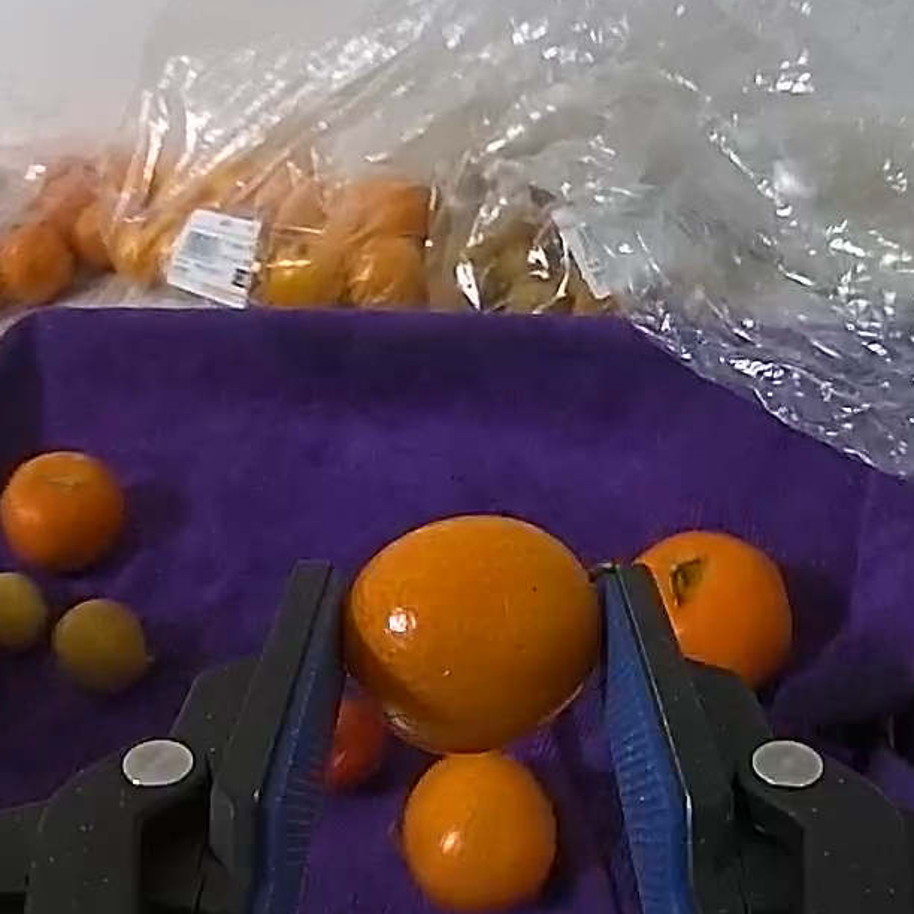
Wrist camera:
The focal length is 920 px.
Along the camera's depth axis, is the purple towel near (268, 441) farther or closer than the orange near (474, 629)?
Options: farther | closer
farther
Does the purple towel near (268, 441) have to move left or right to be centred horizontally in the picture?
Options: right | left
right
Compared with the purple towel near (268, 441), is the orange near (474, 629) further right or left in the photo?
Options: right | left
right
Is the orange near (474, 629) too wide for gripper fingers that max out at 0.02 m?
Options: No | Yes
Yes
